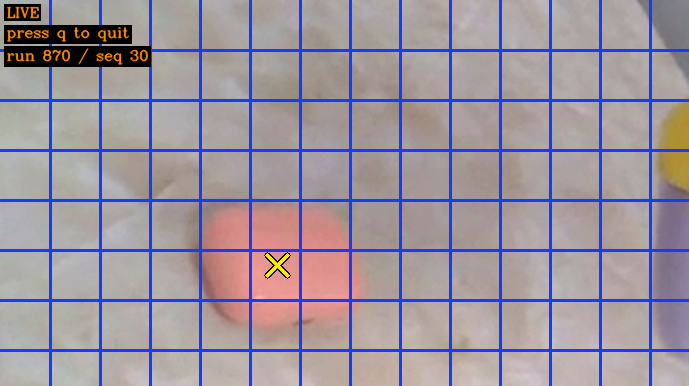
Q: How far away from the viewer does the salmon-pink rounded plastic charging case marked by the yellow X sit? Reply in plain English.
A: I'd say 31.7 centimeters.
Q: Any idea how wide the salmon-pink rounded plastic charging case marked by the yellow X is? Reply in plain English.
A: Roughly 5.9 centimeters.
